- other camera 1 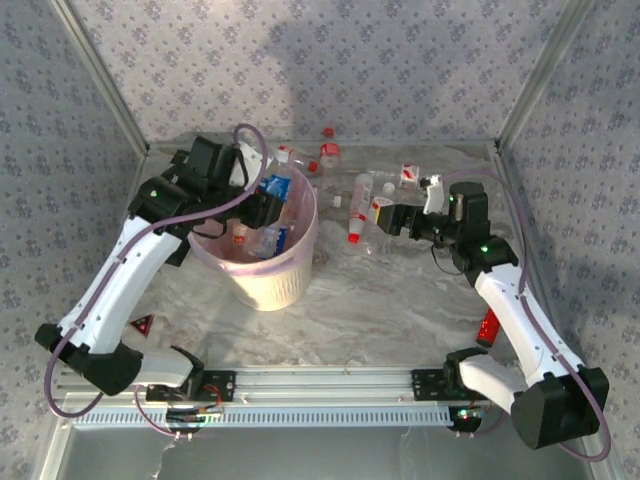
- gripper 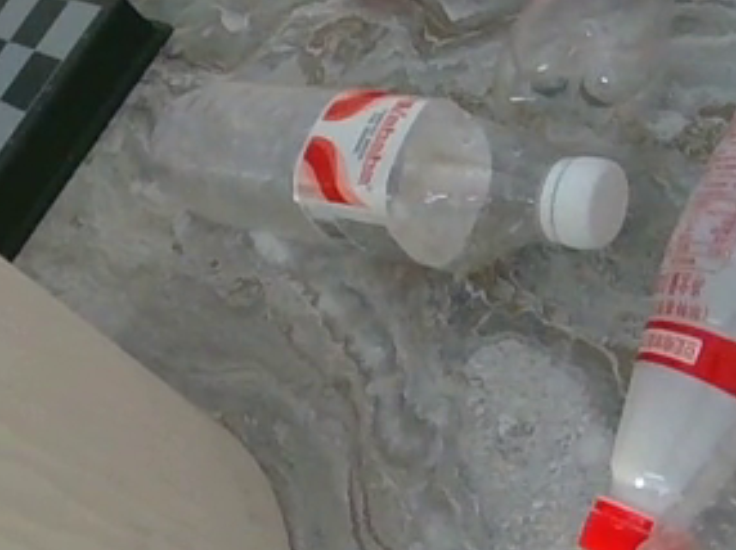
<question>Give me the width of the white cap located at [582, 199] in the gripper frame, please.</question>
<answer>33 millimetres</answer>
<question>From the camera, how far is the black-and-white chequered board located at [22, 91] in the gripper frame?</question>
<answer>633 millimetres</answer>
